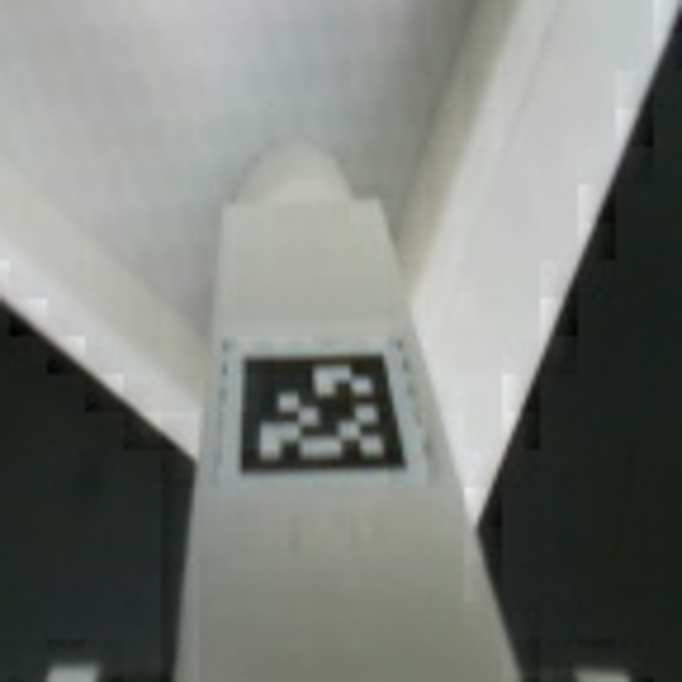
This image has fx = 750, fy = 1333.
[request] Depth-wise, which is further back, the point at (163, 589) or the point at (153, 352)?
A. the point at (163, 589)
B. the point at (153, 352)
[reply] A
[request] does the point at (509, 35) sit closer to the lens than the point at (120, 419) does
A. No
B. Yes
[reply] B
[request] How far away does the point at (196, 182) sit from the point where this was shot?
A. 1.2 inches
B. 3.8 inches
C. 2.1 inches
D. 6.8 inches
[reply] D
[request] What's the straight distance from the point at (153, 352) over to the point at (532, 296)?
A. 5.2 inches
B. 3.1 inches
[reply] B
